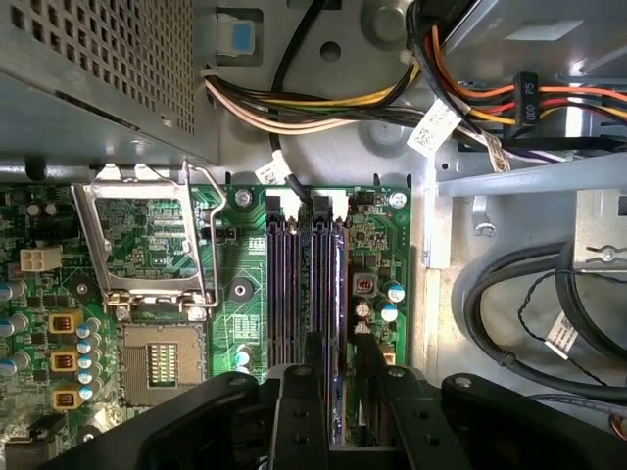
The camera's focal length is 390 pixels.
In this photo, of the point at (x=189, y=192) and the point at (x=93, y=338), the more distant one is the point at (x=93, y=338).
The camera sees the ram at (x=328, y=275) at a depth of 6.6 inches.
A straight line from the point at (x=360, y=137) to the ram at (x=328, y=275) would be 2.8 inches long.
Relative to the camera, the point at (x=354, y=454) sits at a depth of 3.3 inches.
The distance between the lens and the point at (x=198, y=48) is 6.0 inches.
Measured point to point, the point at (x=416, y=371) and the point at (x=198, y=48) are 5.7 inches apart.
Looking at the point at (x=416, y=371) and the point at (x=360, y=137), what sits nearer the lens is the point at (x=416, y=371).
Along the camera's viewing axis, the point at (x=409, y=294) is 7.7 inches out.
